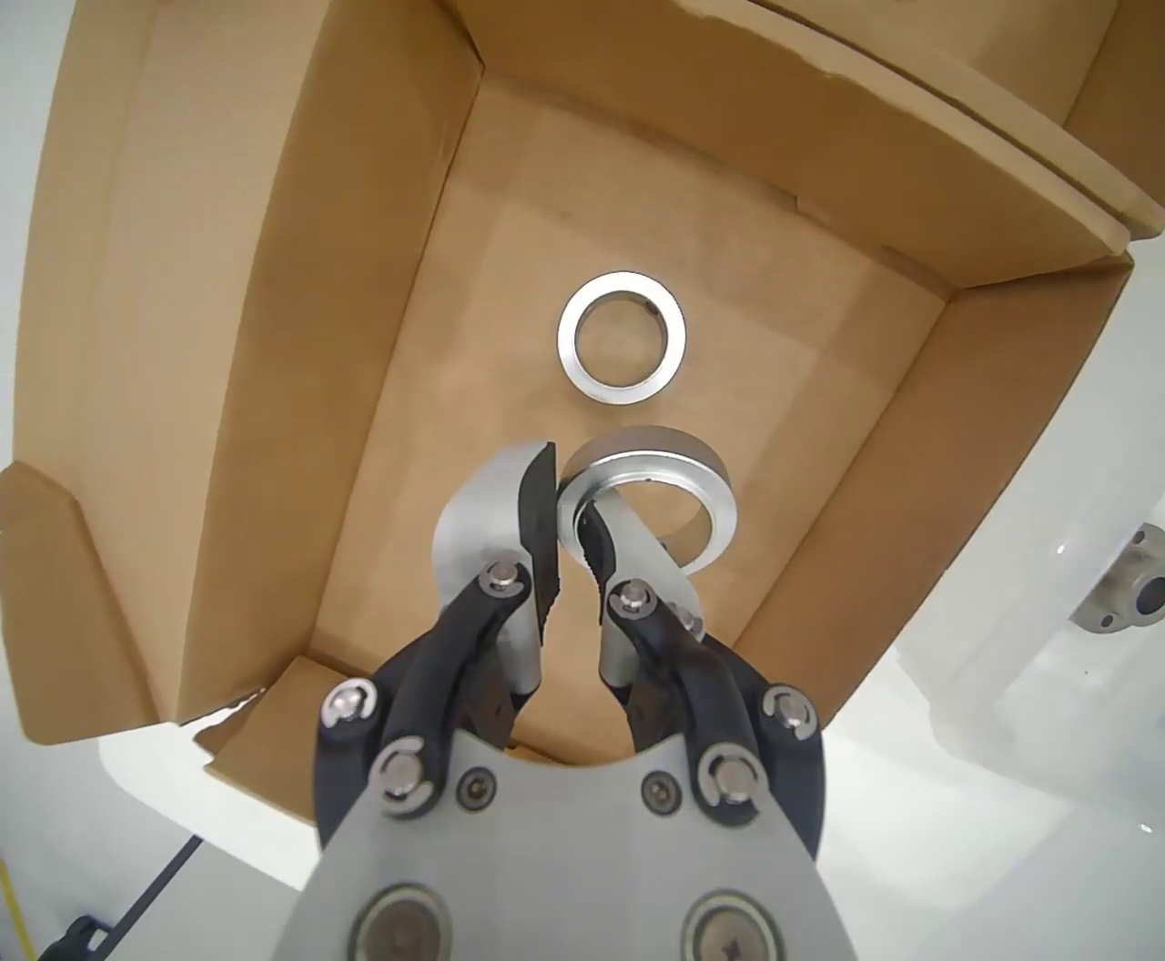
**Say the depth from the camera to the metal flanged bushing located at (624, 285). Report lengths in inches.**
6.4 in

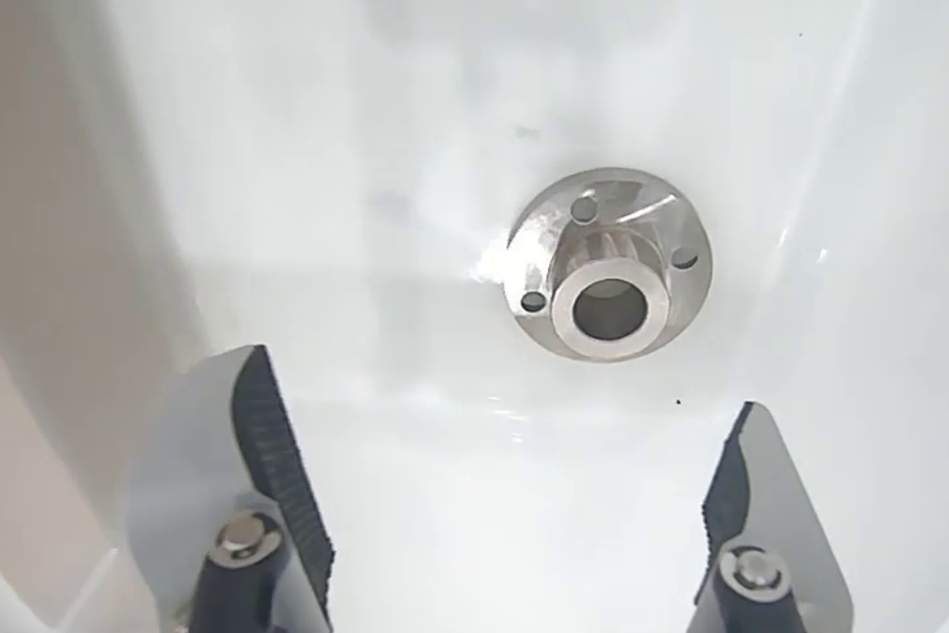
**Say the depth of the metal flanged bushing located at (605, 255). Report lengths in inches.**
5.8 in

